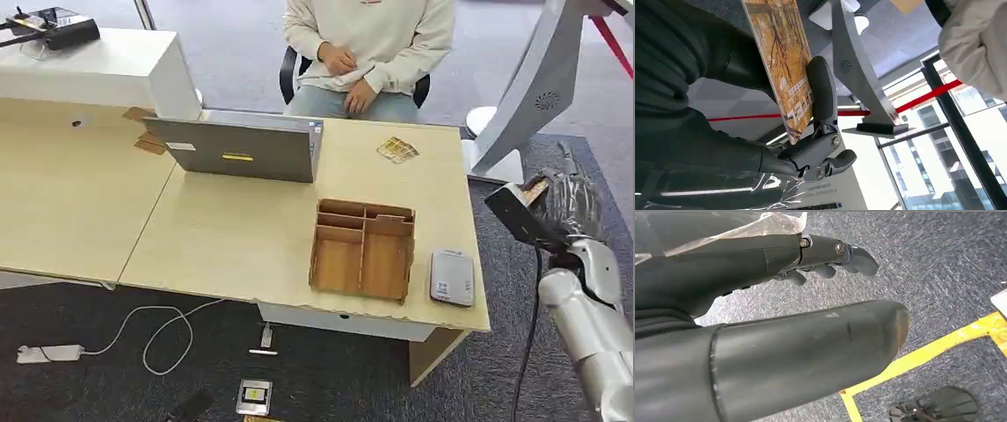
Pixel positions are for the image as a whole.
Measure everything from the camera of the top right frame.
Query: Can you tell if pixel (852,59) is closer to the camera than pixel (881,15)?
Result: yes
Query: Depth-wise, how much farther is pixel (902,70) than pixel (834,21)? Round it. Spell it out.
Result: one hundred ninety-three centimetres
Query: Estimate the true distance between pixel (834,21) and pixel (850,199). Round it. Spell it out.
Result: two hundred sixty-nine centimetres
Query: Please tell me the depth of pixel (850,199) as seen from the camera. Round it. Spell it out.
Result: two hundred ninety-nine centimetres
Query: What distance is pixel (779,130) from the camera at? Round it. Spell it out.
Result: three hundred seventy-nine centimetres
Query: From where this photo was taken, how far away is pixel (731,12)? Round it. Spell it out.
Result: one hundred sixteen centimetres
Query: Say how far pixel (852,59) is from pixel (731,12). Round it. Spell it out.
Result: eighty centimetres
